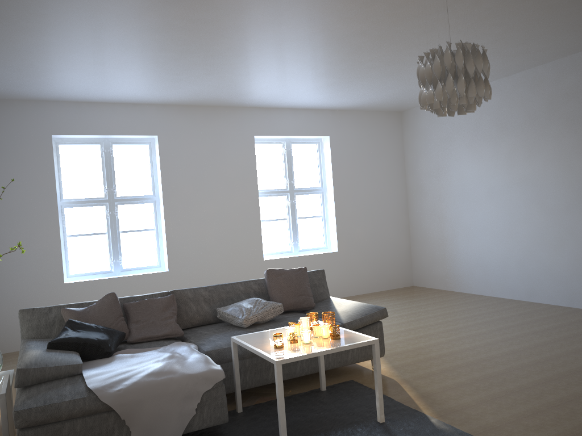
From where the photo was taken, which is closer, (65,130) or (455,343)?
(455,343)

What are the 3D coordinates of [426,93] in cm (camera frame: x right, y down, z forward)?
(68, -66, 252)

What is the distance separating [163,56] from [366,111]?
3.96 m

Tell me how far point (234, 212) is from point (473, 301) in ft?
10.9

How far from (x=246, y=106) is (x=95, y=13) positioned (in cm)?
336

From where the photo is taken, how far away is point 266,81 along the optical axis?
5.62m

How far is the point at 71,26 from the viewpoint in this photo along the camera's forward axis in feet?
12.2

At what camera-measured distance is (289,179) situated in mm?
7352

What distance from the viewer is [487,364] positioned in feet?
12.9

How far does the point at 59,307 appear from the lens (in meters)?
3.74

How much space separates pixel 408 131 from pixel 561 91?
259cm

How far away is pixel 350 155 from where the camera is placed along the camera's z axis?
7599 mm

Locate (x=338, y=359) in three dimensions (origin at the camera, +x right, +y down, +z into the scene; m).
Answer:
(0.36, 1.01, 3.81)

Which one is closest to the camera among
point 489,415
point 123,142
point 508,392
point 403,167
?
point 489,415

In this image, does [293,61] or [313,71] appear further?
[313,71]

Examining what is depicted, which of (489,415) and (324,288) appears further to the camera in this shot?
(324,288)

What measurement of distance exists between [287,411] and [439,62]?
90.0 inches

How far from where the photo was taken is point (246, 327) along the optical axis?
12.4ft

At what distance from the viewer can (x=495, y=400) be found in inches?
126

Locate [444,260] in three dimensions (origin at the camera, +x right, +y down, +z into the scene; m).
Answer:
(2.27, 0.51, 7.43)

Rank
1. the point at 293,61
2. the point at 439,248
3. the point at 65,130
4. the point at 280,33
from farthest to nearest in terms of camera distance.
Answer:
the point at 439,248 > the point at 65,130 > the point at 293,61 > the point at 280,33

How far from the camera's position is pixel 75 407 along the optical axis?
2568 mm

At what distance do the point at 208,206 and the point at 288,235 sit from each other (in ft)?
4.50
